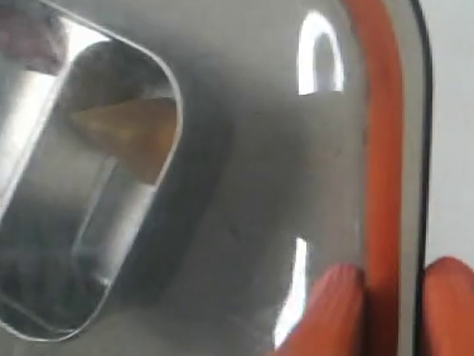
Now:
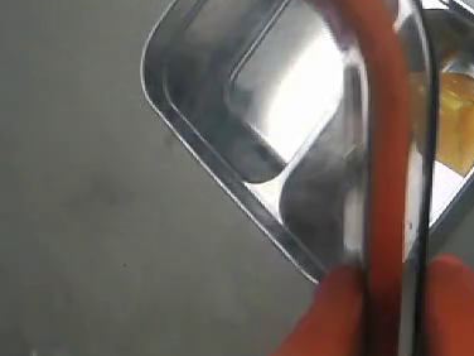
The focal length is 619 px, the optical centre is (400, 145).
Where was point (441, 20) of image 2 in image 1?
[113, 53]
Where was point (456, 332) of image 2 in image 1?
on the gripper
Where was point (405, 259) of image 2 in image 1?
moved
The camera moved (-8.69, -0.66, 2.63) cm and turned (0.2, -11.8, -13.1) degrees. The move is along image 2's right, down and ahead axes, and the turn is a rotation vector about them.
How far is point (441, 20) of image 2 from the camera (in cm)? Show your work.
In image 1: (113, 53)
Lens distortion: small
Without the rotation = (113, 53) rotated by (-0.2, 11.8, 13.1) degrees = (281, 17)
Disparity in x = 281 - 441 = -160 px
Pixels from centre = 281 - 400 = -119 px
Depth = (focal length * move right - pixels from centre * move ahead) / disparity = (619 * (-8.69) - (-119) * 2.63) / (-160) = (-5379.11 - (-312.97)) / (-160) = -5066.14 / (-160) = 31.7 cm
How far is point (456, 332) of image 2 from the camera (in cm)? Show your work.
In image 1: it moves with the camera, so can't triangulate
Estimated depth ~ 9.0 cm
